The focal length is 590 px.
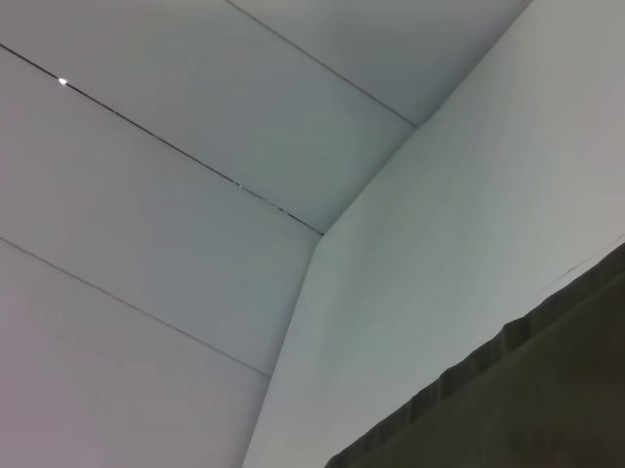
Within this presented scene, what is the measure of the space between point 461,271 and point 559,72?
0.255m

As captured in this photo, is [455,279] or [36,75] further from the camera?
[36,75]

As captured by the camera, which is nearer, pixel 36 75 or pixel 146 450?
pixel 146 450

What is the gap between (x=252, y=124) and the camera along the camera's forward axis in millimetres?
1178

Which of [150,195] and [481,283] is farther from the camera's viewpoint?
[150,195]

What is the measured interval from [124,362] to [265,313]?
291 mm

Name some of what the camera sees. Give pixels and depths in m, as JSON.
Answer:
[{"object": "shirt", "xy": [527, 409], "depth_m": 0.417}]

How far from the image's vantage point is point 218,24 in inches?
41.13

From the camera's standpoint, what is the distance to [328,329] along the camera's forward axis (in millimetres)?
937

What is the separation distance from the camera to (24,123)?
1.151 m

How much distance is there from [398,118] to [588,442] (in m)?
0.810

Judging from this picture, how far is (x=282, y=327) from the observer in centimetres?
118.7

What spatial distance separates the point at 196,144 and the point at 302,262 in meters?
0.338

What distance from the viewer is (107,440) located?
924 millimetres

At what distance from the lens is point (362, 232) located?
1058 mm

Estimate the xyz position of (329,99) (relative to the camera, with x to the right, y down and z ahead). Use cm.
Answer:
(2.1, -25.3, 109.5)

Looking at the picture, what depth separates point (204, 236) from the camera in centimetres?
121.0

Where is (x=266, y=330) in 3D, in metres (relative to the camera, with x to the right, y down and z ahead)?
(-0.102, 0.184, 1.165)
